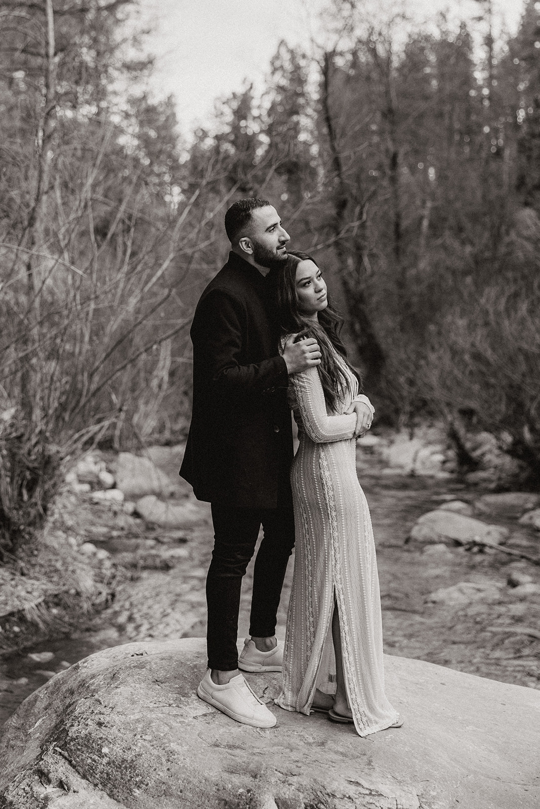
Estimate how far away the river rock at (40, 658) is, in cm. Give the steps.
Opposite edges: (28, 657), (54, 654)
Actual size ≈ 17.6 cm
Size in pixels = √((54 - 28)² + (657 - 654)²) = 26 px
Focal length ≈ 800 px
Distance from the camera = focal length × actual size / size in pixels = 800 × 17.6 / 26 = 541.5 cm
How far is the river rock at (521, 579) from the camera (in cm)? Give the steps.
Opposite edges: (507, 582), (531, 576)
Actual size ≈ 22.6 cm
Size in pixels = √((531 - 507)² + (582 - 576)²) = 25 px
Distance from the camera = focal length × actual size / size in pixels = 800 × 22.6 / 25 = 723.2 cm
